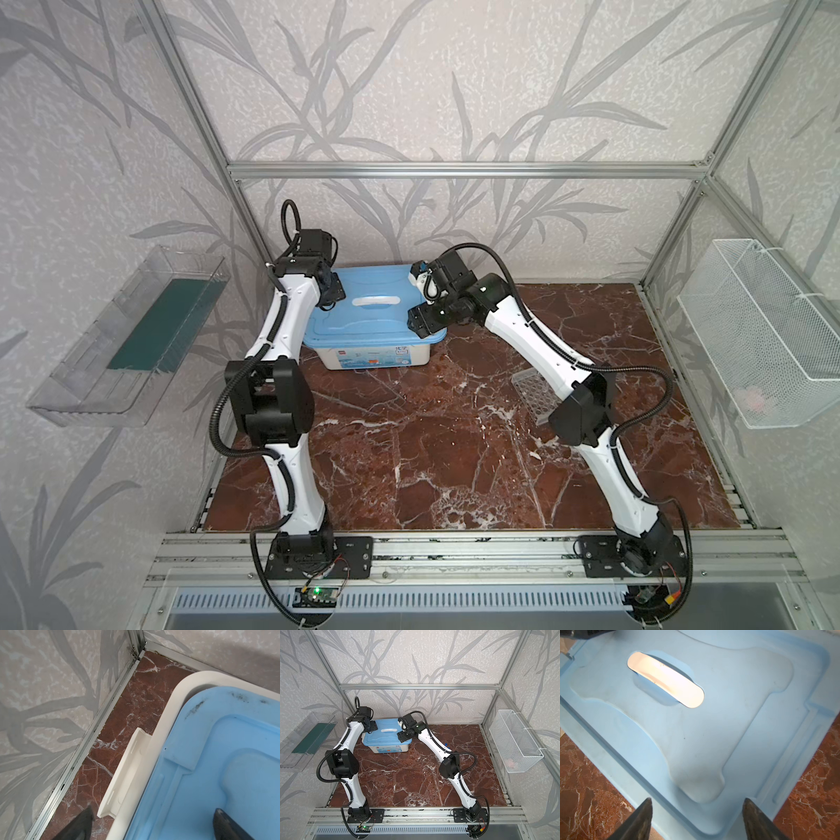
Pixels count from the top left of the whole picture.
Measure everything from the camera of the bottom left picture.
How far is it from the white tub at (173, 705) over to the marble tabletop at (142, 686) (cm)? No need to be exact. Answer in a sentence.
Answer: The distance separating the white tub at (173, 705) and the marble tabletop at (142, 686) is roughly 22cm.
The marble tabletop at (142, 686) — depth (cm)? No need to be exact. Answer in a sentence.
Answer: The image puts the marble tabletop at (142, 686) at a depth of 33cm.
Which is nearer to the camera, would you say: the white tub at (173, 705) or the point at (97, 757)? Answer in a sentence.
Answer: For the white tub at (173, 705) versus the point at (97, 757), closer to the camera is the white tub at (173, 705).
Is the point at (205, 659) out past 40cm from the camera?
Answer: Nope.
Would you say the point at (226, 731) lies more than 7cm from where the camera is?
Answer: Yep.
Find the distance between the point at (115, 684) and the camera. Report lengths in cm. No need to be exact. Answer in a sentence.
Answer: The distance from the camera to the point at (115, 684) is 40cm.
